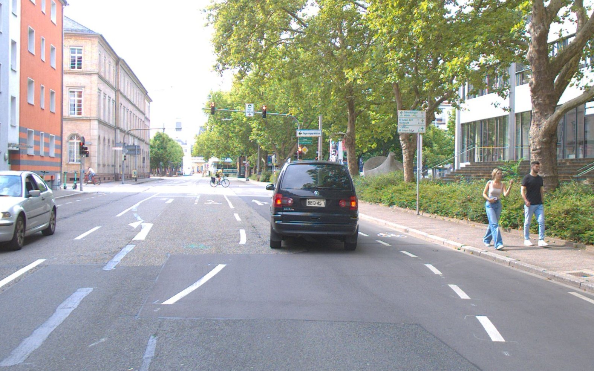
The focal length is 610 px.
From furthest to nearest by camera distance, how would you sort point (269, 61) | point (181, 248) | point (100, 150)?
point (100, 150), point (269, 61), point (181, 248)

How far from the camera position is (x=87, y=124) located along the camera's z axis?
59194 mm

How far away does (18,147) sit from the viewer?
32.2 metres

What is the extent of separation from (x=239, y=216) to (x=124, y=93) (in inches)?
2417

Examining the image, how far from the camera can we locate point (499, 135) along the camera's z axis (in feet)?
142

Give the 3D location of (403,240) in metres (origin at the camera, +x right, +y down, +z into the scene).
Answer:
(2.59, 1.26, 14.67)

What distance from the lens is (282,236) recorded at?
38.5 ft

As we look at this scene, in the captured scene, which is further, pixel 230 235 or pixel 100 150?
pixel 100 150

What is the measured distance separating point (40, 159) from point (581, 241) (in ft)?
108

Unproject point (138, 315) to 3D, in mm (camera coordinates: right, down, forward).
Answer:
(-1656, 1293, 6475)

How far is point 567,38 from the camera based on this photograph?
1708 cm

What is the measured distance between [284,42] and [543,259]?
98.4 feet

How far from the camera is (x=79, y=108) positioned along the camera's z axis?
59236 mm

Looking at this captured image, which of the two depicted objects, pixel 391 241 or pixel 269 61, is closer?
pixel 391 241

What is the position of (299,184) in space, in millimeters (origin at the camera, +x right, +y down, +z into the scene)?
(58, -19, 11521)

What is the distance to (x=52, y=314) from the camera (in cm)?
647

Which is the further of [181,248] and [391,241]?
[391,241]

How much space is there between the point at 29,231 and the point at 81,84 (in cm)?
5022

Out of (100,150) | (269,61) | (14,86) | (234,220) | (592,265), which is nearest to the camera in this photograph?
(592,265)

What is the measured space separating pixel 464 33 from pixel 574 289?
10.1m

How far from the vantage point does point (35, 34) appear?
36.0 metres

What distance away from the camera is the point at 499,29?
16.3 m

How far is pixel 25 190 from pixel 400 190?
14961mm
